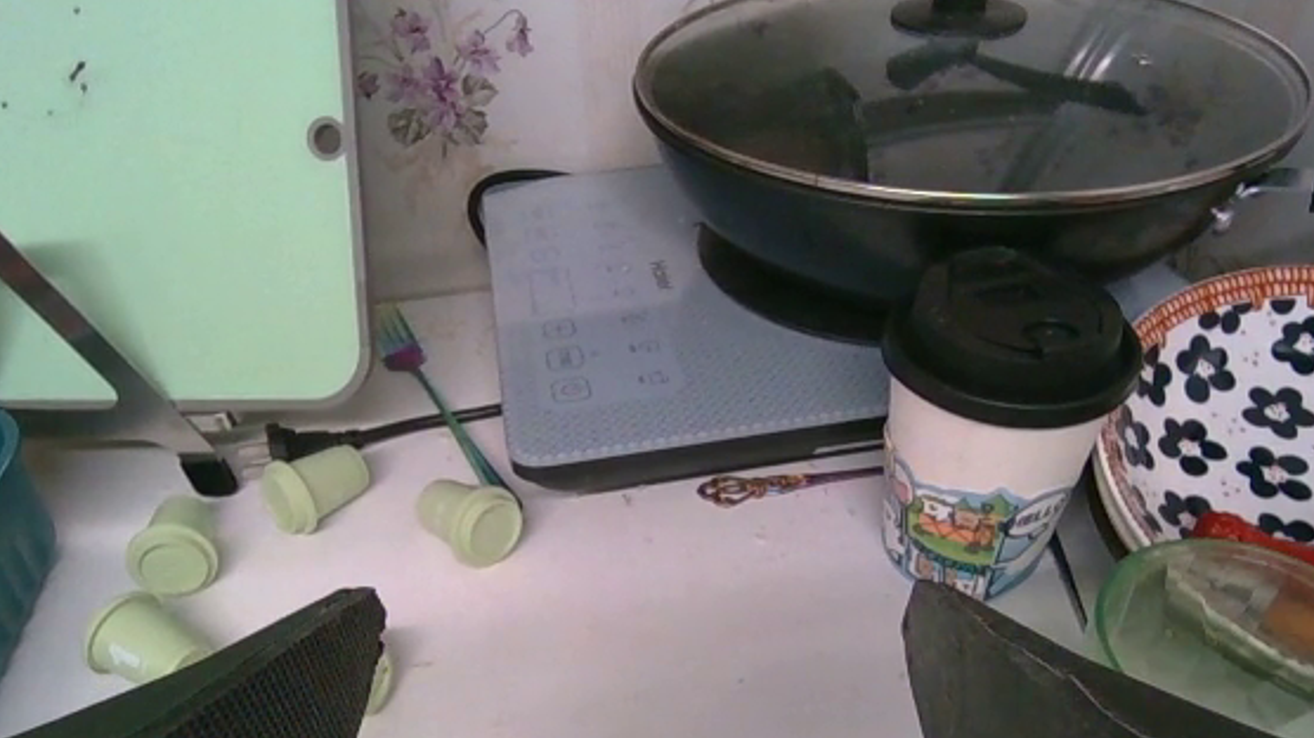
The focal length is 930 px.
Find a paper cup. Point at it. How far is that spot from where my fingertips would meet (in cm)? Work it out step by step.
Where the fingertips would meet: at (607, 612), depth ~ 14.9 cm
Paper cup: at (133, 642), depth ~ 35.9 cm
Ahead = object depth - fingertip depth = 35.9 - 14.9 = 21.0 cm
Right of the fingertips ~ -19.3 cm
Down from the fingertips ~ 3.7 cm
Distance = sqrt(ahead**2 + right**2 + down**2) = sqrt(21.0**2 + (-19.3)**2 + 3.7**2) = 28.8 cm
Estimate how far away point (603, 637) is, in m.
0.38
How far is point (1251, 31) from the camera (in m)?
0.48
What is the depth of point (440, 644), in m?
0.38
